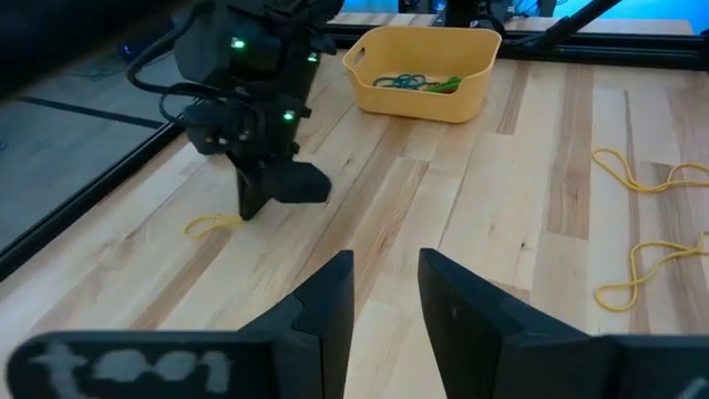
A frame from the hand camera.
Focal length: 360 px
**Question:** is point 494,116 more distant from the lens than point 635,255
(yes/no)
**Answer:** Yes.

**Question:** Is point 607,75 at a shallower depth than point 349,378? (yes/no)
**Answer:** No.

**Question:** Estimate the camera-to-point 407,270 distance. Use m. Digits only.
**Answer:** 0.350

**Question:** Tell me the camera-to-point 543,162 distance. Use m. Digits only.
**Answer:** 0.431

